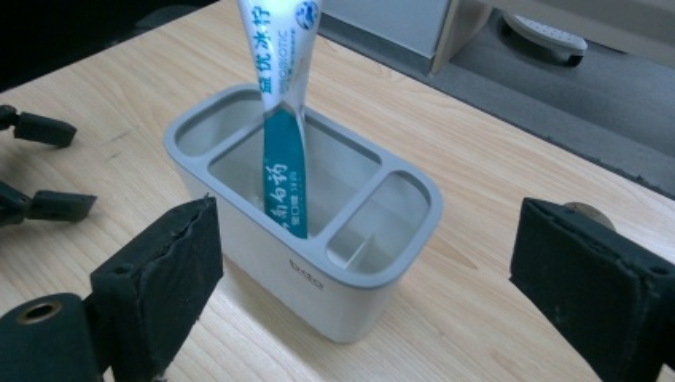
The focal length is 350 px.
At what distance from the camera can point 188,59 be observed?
0.422m

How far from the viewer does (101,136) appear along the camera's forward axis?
338 millimetres

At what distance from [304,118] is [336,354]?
156 mm

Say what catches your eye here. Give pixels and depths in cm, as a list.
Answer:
- grey holder (314,266): 14.8 cm

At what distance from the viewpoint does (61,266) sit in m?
0.256

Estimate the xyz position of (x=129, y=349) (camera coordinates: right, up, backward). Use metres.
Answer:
(-0.035, -0.027, -0.058)

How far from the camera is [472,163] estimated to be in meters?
0.345

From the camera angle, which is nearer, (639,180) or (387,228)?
(387,228)

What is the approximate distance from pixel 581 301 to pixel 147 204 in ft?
1.011

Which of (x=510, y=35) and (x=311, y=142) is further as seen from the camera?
(x=510, y=35)

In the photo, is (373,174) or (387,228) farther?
(387,228)

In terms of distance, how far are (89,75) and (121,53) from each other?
51mm

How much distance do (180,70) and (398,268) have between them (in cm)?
37.8

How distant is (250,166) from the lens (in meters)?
0.212

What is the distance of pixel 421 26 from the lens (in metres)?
1.340

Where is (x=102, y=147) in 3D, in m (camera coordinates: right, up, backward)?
(-0.225, 0.042, -0.330)

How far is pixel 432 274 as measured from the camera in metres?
0.271

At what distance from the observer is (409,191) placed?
187 millimetres
